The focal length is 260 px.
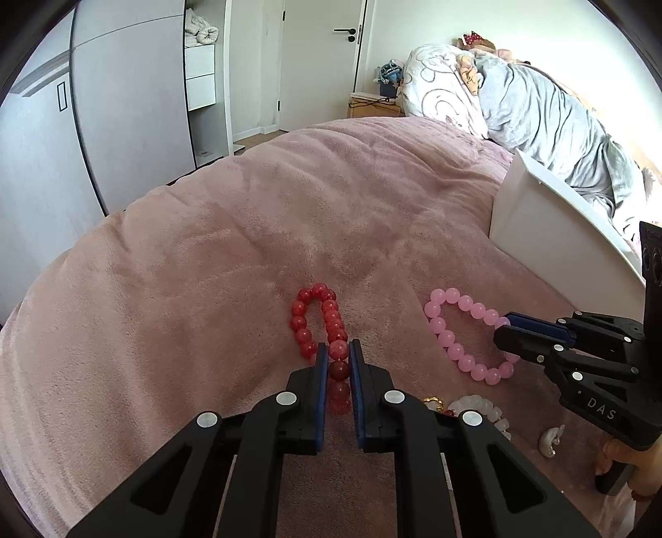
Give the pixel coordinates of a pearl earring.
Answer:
(550, 441)

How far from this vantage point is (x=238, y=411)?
0.361ft

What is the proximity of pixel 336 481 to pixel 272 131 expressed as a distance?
2.563 metres

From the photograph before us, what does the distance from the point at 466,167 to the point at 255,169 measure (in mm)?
374

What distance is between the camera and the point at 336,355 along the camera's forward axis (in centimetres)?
11.7

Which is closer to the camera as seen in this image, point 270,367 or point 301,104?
point 270,367

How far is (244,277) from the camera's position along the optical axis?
6.15 inches

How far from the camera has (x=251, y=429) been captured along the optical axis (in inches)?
2.49

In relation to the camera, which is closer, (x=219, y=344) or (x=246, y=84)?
(x=219, y=344)

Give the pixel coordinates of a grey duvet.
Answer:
[538, 112]

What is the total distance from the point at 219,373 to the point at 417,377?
10.9 cm

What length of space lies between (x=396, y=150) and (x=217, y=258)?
0.280 meters

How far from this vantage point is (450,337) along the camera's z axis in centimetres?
15.8

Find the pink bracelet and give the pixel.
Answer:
[447,335]

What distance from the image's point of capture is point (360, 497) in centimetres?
9.0

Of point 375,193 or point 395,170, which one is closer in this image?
point 375,193

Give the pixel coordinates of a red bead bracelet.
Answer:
(317, 321)

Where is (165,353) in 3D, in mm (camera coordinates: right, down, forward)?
(-94, 38, 116)

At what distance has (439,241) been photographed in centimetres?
21.9

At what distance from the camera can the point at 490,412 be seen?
4.96 inches

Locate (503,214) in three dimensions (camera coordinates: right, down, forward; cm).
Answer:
(17.9, -7.5, 21.8)
